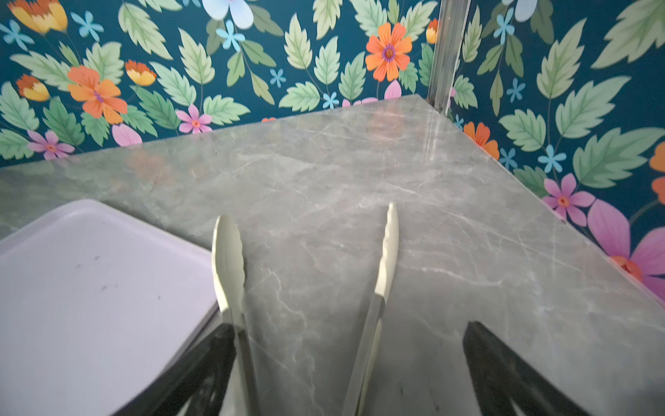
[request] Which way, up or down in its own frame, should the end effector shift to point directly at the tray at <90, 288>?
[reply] down
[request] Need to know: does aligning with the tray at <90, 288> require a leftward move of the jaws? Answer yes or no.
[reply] yes
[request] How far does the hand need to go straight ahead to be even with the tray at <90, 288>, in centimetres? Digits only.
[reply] 9.4
